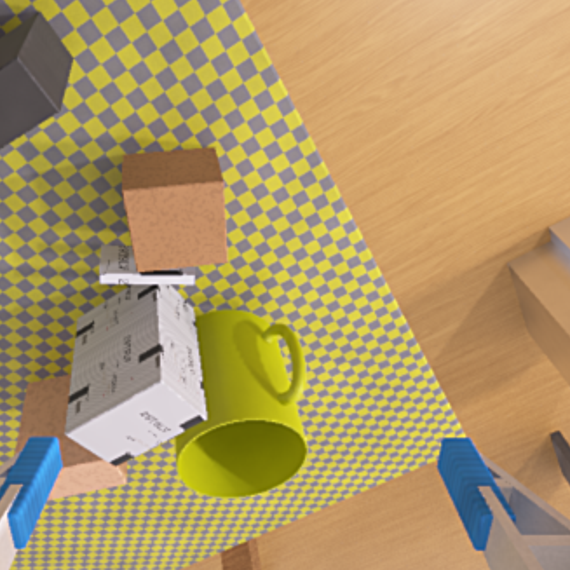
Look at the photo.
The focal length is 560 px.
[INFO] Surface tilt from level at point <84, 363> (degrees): 90°
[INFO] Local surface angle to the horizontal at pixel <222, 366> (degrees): 90°
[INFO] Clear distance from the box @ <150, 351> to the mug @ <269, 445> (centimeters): 1cm
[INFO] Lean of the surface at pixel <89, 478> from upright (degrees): 90°
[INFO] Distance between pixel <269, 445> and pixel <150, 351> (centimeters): 15cm
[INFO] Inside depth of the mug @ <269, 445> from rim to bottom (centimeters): 11cm
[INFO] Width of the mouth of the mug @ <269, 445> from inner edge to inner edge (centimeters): 9cm
